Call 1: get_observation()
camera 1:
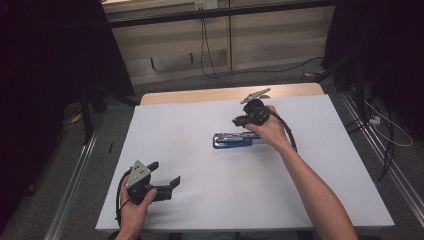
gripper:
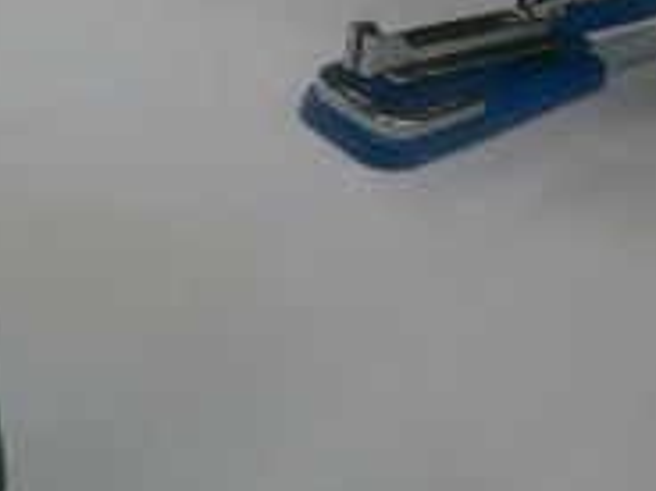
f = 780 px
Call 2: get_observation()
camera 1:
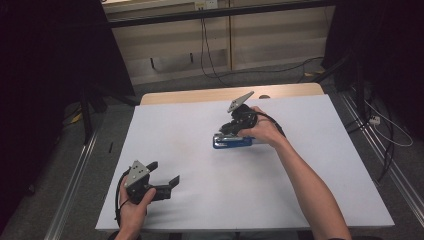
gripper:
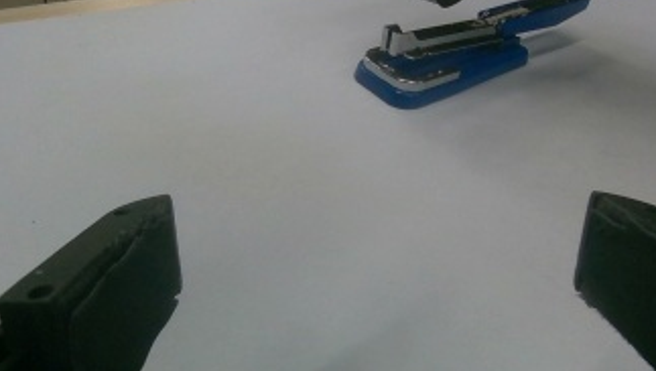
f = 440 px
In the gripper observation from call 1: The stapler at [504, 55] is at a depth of twelve inches.
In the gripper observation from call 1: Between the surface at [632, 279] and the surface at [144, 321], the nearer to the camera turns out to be the surface at [144, 321].
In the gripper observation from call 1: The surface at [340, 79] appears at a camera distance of eleven inches.
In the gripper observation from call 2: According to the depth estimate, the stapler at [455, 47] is eleven inches from the camera.
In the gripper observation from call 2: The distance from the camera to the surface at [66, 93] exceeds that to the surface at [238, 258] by three inches.
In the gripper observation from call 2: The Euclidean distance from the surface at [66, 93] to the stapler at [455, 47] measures ten inches.
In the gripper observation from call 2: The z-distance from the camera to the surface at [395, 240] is eight inches.
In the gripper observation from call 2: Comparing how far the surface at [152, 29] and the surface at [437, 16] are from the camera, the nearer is the surface at [152, 29].
